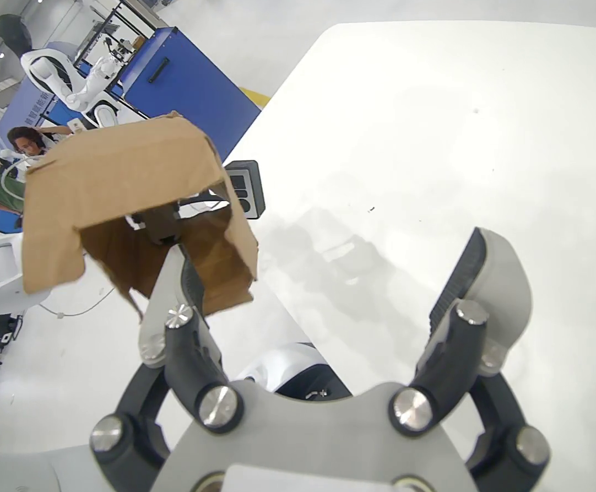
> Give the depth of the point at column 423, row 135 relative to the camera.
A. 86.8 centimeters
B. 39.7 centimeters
B.
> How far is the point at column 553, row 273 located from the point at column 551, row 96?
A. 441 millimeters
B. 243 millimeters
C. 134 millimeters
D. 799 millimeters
B.
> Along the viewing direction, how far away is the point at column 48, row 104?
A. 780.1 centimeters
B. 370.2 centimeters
B.
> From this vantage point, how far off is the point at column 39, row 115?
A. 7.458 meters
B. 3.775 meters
B.
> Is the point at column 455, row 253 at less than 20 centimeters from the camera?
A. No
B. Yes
A.
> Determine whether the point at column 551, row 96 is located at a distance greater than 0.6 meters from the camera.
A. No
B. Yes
A.
